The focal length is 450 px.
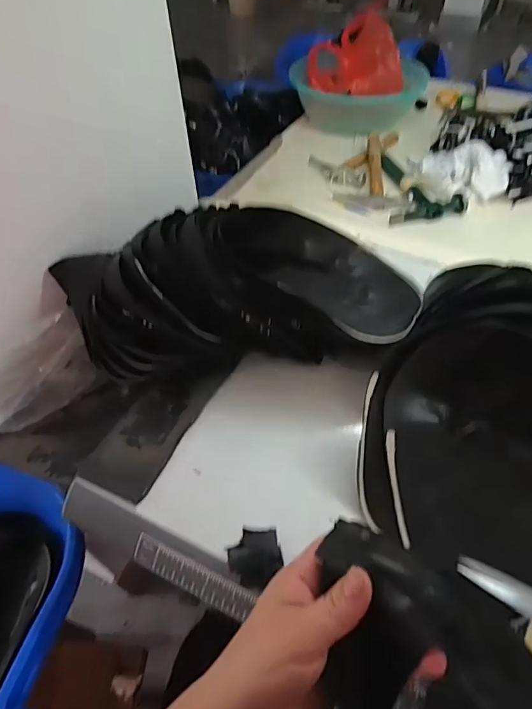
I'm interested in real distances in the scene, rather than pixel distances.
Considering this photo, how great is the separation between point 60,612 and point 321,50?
113.9 centimetres

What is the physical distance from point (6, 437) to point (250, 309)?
0.310 m

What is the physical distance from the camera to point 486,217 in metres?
0.787

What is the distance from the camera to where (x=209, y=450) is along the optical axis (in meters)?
0.451

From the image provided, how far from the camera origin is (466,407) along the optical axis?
39.9cm

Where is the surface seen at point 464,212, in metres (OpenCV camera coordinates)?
(0.350, -0.250, 0.787)

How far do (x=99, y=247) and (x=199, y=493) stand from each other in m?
0.518

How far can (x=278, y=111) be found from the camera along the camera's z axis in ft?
3.808

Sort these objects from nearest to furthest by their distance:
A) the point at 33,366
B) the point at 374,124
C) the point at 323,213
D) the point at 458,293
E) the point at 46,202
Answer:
the point at 458,293, the point at 33,366, the point at 46,202, the point at 323,213, the point at 374,124

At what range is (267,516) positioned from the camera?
0.408m

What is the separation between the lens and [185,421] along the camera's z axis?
0.470 meters

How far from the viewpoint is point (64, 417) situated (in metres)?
0.550

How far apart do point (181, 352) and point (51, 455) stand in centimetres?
20.3

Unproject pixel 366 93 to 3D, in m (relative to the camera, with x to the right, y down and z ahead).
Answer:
(0.215, -0.560, 0.961)

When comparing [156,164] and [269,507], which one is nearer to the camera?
[269,507]

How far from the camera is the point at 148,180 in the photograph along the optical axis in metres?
0.817

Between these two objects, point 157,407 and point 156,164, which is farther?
point 156,164

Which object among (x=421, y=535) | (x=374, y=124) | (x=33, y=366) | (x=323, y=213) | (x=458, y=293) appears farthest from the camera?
(x=374, y=124)

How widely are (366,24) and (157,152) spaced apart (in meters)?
0.585

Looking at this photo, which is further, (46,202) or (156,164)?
(156,164)

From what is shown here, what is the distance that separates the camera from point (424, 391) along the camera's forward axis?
40.8 centimetres

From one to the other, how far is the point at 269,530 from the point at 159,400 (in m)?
0.177

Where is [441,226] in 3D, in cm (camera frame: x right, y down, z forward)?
(30.2, -22.0, 76.8)
